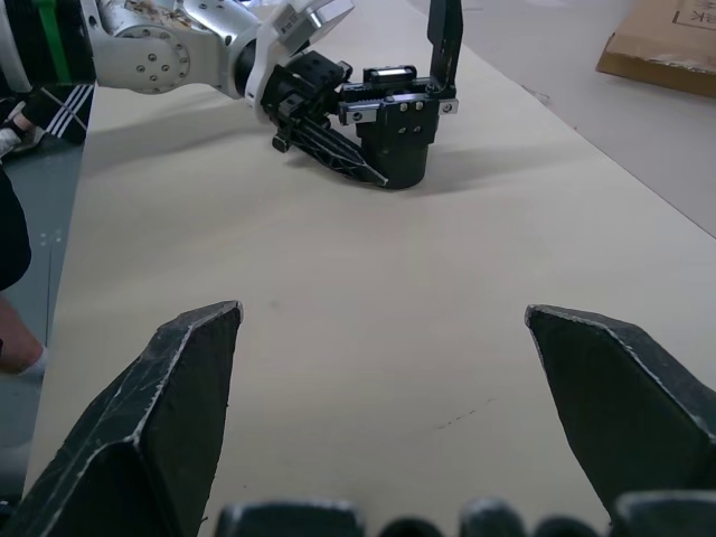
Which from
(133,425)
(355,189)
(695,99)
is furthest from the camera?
(695,99)

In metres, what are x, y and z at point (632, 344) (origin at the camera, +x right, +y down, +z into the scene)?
(0.044, 0.012, 0.071)

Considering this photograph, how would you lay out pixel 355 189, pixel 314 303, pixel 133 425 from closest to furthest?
pixel 133 425, pixel 314 303, pixel 355 189

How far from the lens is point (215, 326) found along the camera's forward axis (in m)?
0.084

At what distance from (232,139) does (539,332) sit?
12.68 inches

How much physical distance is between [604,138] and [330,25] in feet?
0.756

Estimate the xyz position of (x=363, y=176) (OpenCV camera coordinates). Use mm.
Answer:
(3, -64, 308)

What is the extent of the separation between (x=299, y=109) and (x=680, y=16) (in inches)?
16.80

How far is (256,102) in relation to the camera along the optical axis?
316 millimetres

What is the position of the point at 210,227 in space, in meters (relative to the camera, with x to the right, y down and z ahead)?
(-0.096, -0.026, 0.286)

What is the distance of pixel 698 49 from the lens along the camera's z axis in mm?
392

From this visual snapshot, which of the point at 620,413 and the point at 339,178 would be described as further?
the point at 339,178

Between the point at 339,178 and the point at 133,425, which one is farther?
the point at 339,178

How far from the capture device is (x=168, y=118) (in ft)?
1.247

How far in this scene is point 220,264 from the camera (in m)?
0.261

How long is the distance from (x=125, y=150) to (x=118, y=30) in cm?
9.1

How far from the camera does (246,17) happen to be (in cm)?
32.0

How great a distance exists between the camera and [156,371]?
65 millimetres

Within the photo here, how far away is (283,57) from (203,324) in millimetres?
274

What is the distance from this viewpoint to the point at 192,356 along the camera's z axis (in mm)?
73

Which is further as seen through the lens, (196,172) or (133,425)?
(196,172)

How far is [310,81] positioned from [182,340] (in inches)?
10.68

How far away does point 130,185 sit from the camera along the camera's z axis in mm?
317
